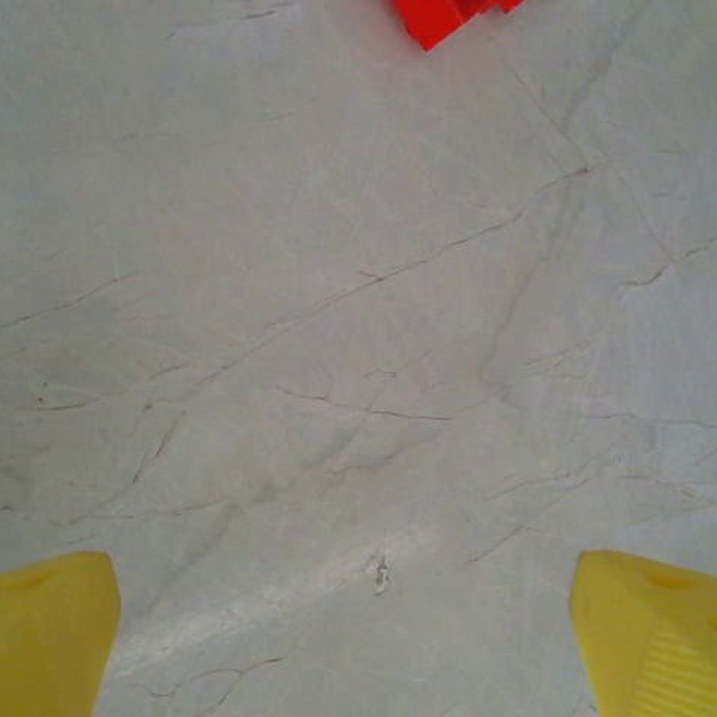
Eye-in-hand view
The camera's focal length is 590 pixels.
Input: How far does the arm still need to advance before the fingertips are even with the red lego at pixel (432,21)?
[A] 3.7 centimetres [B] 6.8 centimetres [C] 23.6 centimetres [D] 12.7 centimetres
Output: D
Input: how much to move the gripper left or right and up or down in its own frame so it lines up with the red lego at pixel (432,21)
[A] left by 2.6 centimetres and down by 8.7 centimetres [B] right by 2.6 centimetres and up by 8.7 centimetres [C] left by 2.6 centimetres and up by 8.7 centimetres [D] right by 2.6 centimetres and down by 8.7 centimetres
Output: B
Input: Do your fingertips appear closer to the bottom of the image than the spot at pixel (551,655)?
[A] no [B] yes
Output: A
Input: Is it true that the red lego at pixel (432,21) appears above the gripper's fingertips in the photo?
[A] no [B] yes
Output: B
